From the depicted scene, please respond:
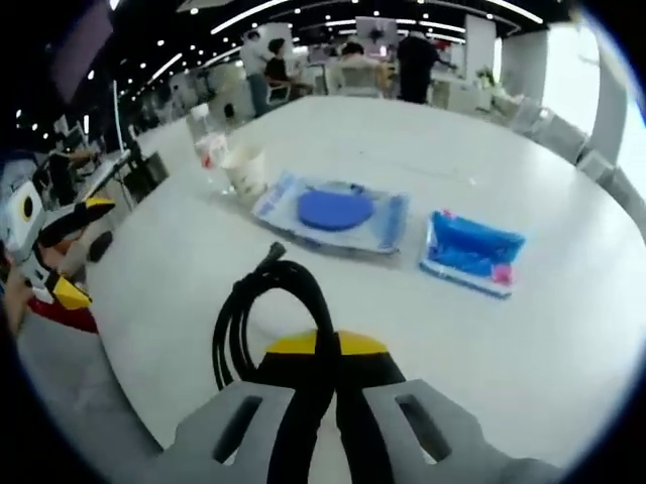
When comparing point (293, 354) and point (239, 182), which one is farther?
point (239, 182)

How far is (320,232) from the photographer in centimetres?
26.5

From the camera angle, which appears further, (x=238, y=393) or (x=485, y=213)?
(x=485, y=213)

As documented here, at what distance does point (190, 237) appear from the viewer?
0.992 feet

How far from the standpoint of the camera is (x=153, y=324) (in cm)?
19.9

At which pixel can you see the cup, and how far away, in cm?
(245, 168), 28.4 cm

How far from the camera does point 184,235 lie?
0.309 metres

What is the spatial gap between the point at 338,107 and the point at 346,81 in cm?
168.0

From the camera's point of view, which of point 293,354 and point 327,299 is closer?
point 293,354

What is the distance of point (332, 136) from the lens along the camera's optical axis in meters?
0.496

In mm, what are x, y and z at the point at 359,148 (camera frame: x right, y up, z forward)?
(71, 195, 436)

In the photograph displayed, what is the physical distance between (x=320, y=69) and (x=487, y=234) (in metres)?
3.653

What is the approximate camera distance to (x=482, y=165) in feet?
1.209

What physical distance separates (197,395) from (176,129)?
2109 mm

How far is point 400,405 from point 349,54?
2512mm

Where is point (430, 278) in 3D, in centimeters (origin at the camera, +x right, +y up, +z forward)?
(11.5, -4.6, 21.6)

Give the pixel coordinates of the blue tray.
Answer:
(333, 215)

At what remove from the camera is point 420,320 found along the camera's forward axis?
187mm

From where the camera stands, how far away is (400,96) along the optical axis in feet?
6.809

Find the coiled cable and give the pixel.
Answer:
(264, 313)
